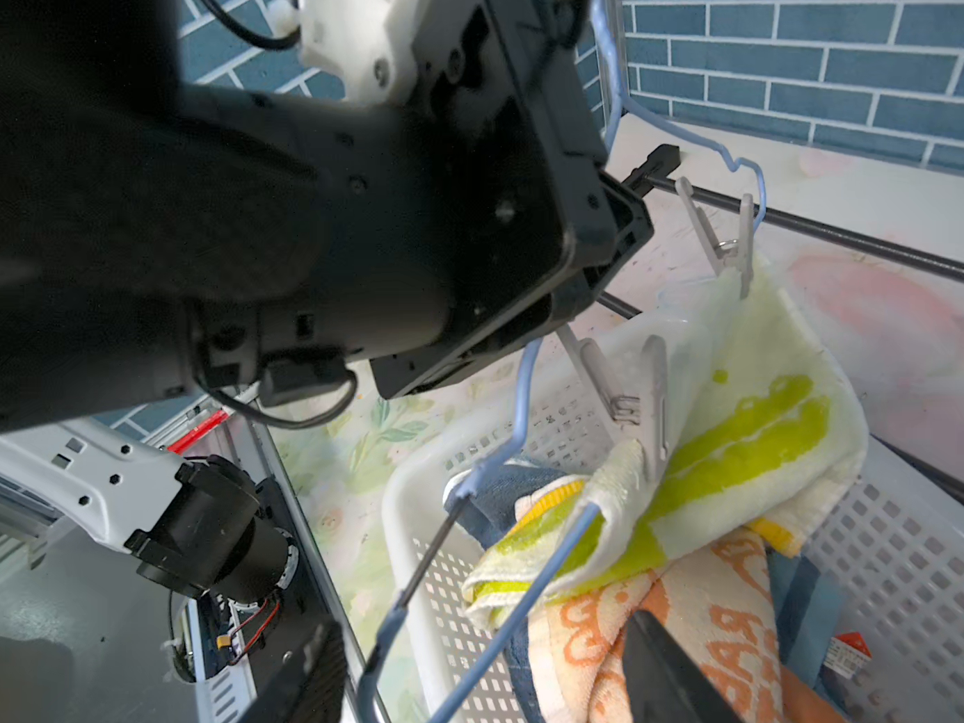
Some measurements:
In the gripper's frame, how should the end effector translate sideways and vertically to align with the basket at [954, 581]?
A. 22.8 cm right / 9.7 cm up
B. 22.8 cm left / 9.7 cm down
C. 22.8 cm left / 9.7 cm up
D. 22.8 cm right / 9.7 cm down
D

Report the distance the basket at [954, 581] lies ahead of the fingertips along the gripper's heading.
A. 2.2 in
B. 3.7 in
B

